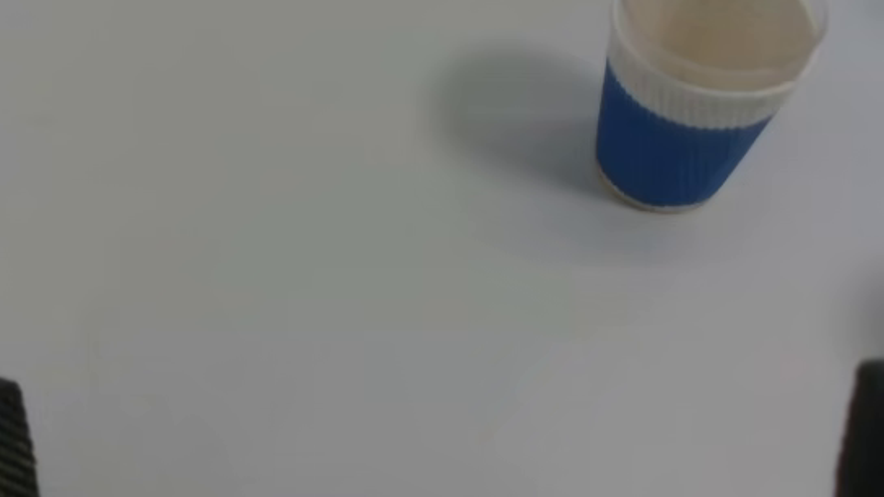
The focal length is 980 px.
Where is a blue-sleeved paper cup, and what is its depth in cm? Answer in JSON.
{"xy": [719, 20], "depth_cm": 31.8}
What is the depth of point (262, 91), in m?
0.400
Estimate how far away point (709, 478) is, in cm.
30.3
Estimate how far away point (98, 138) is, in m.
0.383
